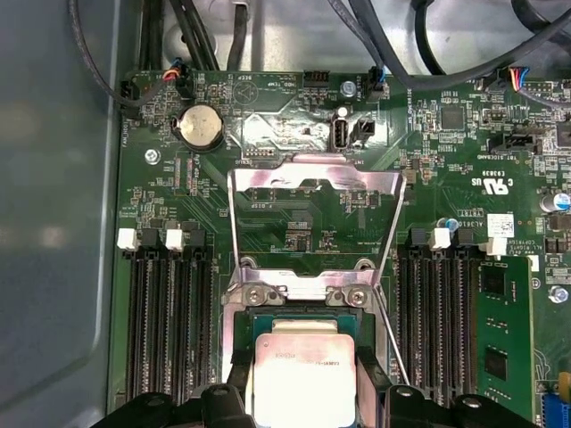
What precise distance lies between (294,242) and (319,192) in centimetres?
2.7

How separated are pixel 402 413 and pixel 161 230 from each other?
12.4cm

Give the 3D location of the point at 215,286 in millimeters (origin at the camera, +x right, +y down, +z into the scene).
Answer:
(-32, 32, 165)

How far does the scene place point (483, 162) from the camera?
6.78 inches

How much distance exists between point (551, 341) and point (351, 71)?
16.5 cm

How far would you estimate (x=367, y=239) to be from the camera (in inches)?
6.63

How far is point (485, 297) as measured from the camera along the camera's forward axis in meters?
0.154

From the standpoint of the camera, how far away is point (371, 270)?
16.5 centimetres

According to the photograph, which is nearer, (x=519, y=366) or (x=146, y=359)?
(x=519, y=366)

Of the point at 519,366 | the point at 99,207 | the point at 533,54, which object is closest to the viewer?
the point at 519,366

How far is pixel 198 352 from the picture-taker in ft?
0.529

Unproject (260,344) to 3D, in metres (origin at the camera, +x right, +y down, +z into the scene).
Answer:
(-0.010, 0.054, 0.149)

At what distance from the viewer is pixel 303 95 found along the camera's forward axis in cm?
17.4

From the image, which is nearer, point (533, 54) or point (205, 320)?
point (205, 320)

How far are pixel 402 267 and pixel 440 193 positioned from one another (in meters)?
0.041

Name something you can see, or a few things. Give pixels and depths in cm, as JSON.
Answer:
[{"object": "motherboard", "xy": [428, 160], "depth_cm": 17.2}]

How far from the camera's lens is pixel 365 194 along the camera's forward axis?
0.170m

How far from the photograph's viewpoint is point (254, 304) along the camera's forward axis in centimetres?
15.9
